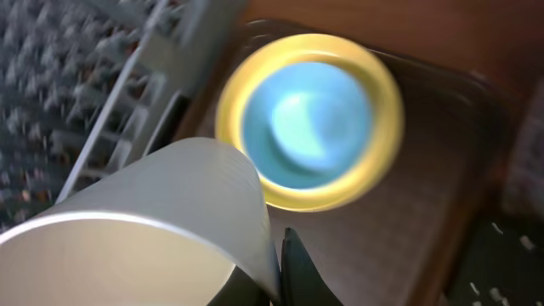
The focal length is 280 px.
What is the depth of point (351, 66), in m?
0.28
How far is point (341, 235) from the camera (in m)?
0.27
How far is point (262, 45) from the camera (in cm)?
32.9
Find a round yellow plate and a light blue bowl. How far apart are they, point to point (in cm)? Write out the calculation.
Round yellow plate: at (327, 49), depth ≈ 28.8 cm
Light blue bowl: at (308, 110), depth ≈ 29.1 cm
Difference in the image plane ≈ 6.7 cm
Depth difference = 29.1 - 28.8 = 0.3 cm
Total distance = √(difference in the image plane² + depth difference²) = √(6.7² + 0.3²) = 6.7 cm
